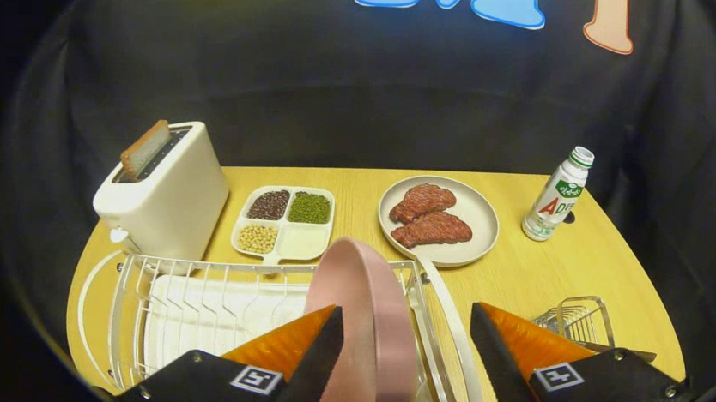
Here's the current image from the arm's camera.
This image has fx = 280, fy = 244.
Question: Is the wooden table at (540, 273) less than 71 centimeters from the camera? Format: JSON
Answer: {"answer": true}

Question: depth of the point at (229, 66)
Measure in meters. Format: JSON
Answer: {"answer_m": 0.437}

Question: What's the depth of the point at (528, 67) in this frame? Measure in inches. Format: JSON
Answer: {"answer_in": 16.5}

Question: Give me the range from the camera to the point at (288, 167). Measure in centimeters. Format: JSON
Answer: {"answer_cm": 59.6}

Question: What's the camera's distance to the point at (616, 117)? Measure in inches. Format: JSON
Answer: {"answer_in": 18.5}

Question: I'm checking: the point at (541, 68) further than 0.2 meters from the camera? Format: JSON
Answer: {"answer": true}

